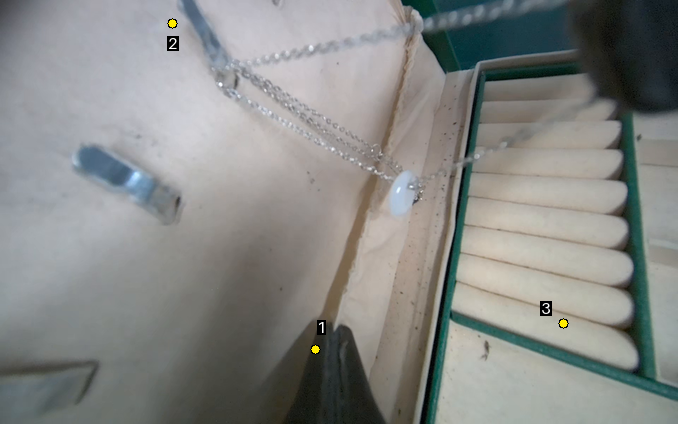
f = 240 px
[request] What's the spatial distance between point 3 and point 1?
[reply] approx. 0.134 metres
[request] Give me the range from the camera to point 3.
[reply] approx. 0.124 metres
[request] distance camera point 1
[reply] approx. 0.080 metres
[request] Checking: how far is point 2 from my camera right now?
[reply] approx. 0.060 metres
